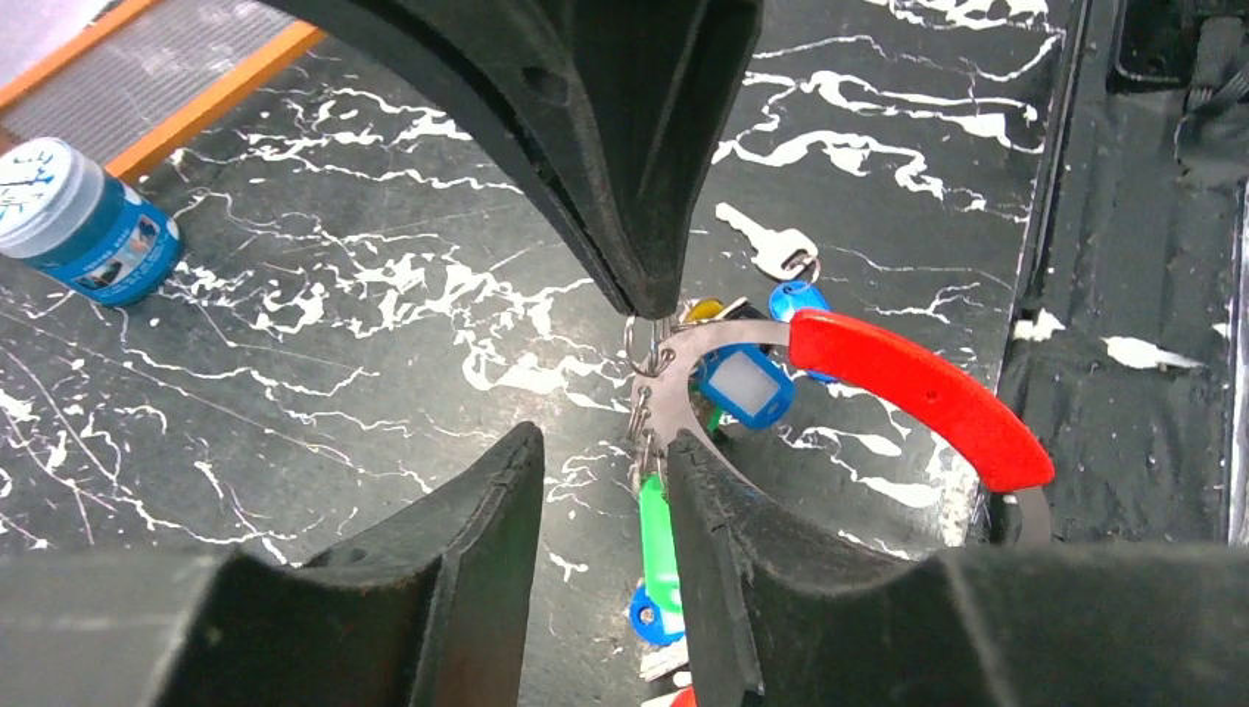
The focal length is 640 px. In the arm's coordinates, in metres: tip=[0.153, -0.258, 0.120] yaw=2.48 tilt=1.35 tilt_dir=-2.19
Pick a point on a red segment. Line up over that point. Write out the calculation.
Red segment: at (843, 346)
Where the gripper would land: (665, 531)
Offset right in the picture ≈ 0.059 m
Offset up in the picture ≈ 0.024 m
Picture right, in the arm's axes = (cos(yaw), sin(yaw)) = (cos(2.48), sin(2.48)) = (-0.789, 0.614)
Picture up, in the arm's axes = (-sin(yaw), cos(yaw)) = (-0.614, -0.789)
Move = offset right · picture right + offset up · picture up = 0.059 · (-0.789, 0.614) + 0.024 · (-0.614, -0.789) = (-0.061, 0.017) m
New position = tip + move = (0.153, -0.258) + (-0.061, 0.017) = (0.092, -0.241) m
Distance to move = √((-0.061)² + 0.017²) = 0.063 m
Lined up before moving (within 0.02 m)? 0.063 ≥ 0.02, so no
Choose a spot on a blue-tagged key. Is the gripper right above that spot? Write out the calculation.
Blue-tagged key: at (743, 382)
Where the gripper would land: (665, 531)
Offset right in the picture ≈ 0.034 m
Offset up in the picture ≈ 0.031 m
Picture right, in the arm's axes = (cos(yaw), sin(yaw)) = (cos(2.48), sin(2.48)) = (-0.789, 0.614)
Picture up, in the arm's axes = (-sin(yaw), cos(yaw)) = (-0.614, -0.789)
Move = offset right · picture right + offset up · picture up = 0.034 · (-0.789, 0.614) + 0.031 · (-0.614, -0.789) = (-0.046, -0.004) m
New position = tip + move = (0.153, -0.258) + (-0.046, -0.004) = (0.107, -0.262) m
Distance to move = √((-0.046)² + (-0.004)²) = 0.046 m
Lined up (within 0.02 m)? 0.046 ≥ 0.02, so no
